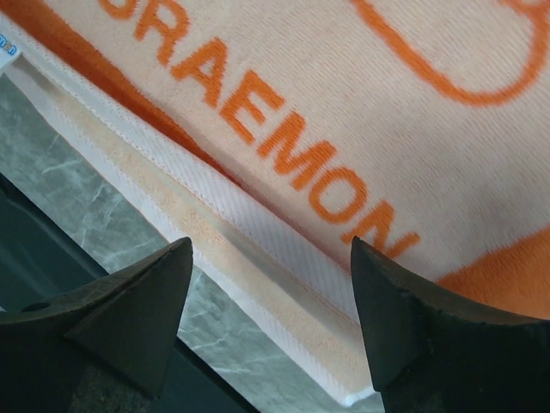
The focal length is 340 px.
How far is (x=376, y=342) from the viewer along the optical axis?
0.107m

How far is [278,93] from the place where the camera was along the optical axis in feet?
0.475

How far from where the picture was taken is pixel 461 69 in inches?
4.73

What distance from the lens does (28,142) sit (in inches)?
8.70

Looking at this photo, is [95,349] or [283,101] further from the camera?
[283,101]

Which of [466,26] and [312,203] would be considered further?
[312,203]

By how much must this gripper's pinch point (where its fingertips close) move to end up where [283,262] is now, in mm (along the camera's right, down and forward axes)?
(6, 11, 25)

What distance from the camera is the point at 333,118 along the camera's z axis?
14.1 centimetres

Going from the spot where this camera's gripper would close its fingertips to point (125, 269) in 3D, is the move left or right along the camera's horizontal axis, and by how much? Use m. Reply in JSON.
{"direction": "left", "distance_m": 0.043}

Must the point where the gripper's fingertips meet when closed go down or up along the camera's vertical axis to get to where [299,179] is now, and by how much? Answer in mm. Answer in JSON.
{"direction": "up", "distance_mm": 30}

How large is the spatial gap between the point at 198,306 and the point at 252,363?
0.054m

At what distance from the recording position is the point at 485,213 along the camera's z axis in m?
0.135

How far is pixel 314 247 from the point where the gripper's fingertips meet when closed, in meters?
0.027

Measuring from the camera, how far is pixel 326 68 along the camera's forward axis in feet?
0.443

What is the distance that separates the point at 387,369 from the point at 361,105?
96 mm

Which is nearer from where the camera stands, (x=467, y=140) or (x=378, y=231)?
(x=467, y=140)

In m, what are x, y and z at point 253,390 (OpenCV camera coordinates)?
(-0.021, 0.132, 0.240)

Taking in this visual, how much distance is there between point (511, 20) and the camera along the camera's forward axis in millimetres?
111

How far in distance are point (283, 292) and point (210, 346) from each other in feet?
0.266

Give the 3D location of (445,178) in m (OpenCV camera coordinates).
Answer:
(0.066, -0.011, 0.136)

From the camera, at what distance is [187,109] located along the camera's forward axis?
0.162 meters

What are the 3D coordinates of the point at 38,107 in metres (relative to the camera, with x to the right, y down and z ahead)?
(-0.151, -0.061, 0.207)

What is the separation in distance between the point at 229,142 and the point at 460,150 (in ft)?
0.326

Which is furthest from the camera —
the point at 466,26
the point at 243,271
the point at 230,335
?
the point at 230,335

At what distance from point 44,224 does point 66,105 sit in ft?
0.328

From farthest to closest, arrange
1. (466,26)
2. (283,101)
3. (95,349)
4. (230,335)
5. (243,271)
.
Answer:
1. (230,335)
2. (243,271)
3. (283,101)
4. (466,26)
5. (95,349)
